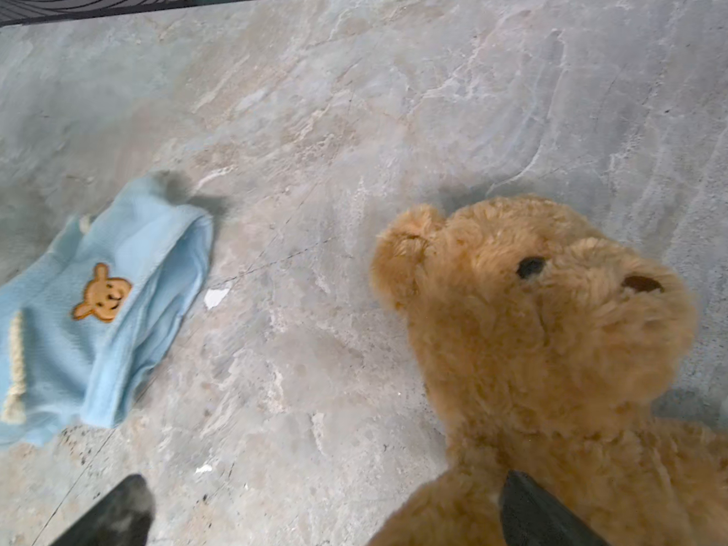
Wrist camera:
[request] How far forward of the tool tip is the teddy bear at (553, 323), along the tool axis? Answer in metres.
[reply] 0.057 m.
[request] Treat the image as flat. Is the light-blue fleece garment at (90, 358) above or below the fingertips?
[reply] Above.
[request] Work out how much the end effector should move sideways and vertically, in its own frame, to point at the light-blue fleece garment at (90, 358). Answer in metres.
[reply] 0.151 m to the left / 0.064 m down.
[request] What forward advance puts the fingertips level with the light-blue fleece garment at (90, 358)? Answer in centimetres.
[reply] 13.7 cm.
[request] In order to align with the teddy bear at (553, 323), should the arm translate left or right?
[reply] Right.
